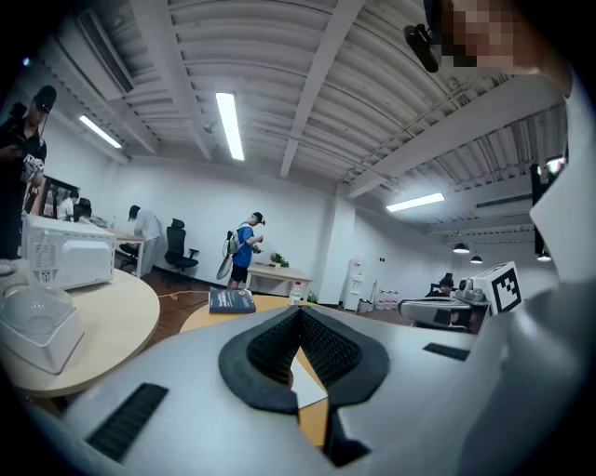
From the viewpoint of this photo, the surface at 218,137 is 222 centimetres away.
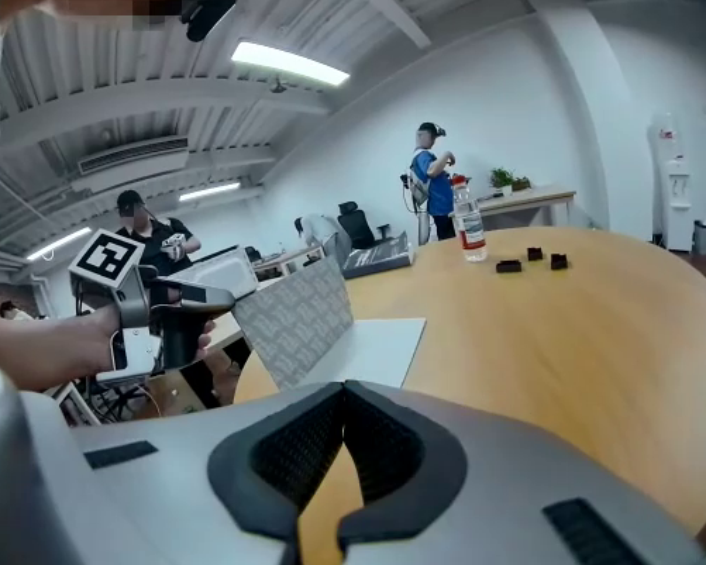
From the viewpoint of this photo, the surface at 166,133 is 188 centimetres away.
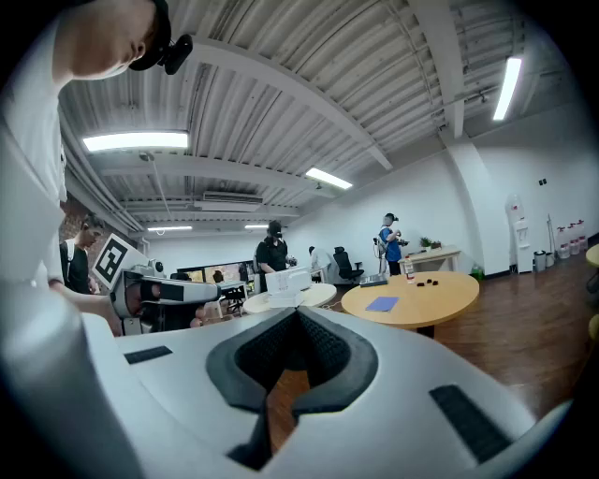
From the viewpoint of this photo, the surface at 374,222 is 325 centimetres away.
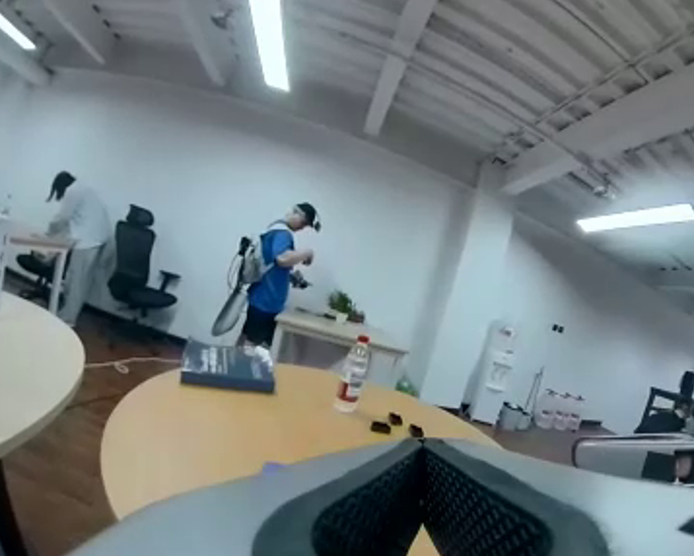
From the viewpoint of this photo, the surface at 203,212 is 297 centimetres away.
